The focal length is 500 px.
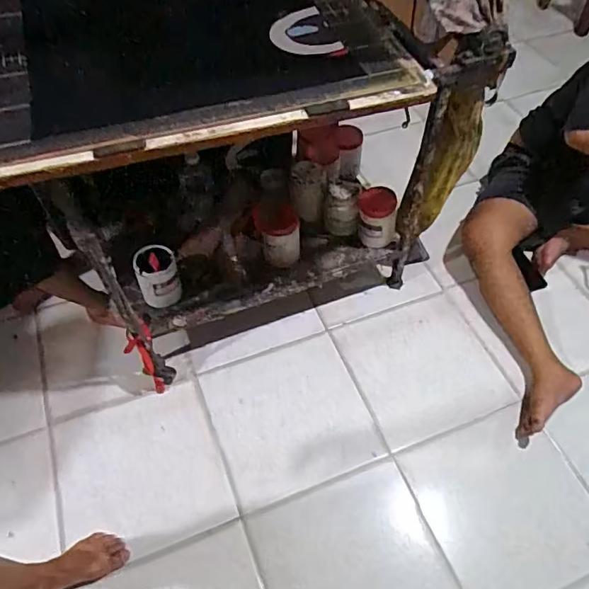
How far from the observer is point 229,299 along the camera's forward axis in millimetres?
1379

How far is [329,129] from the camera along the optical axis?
60.16 inches

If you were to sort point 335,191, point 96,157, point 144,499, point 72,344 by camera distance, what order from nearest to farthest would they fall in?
point 96,157, point 144,499, point 335,191, point 72,344

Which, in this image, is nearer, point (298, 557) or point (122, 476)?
point (298, 557)

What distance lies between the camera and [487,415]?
133.8 cm

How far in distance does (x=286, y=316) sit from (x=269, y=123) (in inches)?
29.81

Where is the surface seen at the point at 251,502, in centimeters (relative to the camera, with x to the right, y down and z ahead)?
(-10.5, 50.8, 122.2)

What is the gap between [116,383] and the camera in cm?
139.5

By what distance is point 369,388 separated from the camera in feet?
4.613

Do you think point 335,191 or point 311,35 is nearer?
point 311,35

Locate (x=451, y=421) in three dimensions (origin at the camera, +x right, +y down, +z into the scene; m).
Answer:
(0.418, 0.339, 1.335)

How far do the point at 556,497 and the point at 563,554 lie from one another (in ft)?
0.418

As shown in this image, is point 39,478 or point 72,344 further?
point 72,344

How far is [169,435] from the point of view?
131.3 centimetres

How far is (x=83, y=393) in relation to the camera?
1.376 m

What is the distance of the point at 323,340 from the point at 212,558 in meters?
0.643

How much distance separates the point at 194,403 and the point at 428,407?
63.8cm

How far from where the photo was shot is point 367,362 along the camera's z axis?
1.451 metres

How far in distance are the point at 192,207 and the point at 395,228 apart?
2.137 ft

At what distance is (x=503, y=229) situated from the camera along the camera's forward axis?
1566mm

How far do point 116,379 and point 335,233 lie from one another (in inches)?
29.98

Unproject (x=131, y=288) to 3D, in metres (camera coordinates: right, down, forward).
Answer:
(-0.451, -0.017, 1.381)

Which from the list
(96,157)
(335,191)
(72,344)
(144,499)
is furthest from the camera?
(72,344)
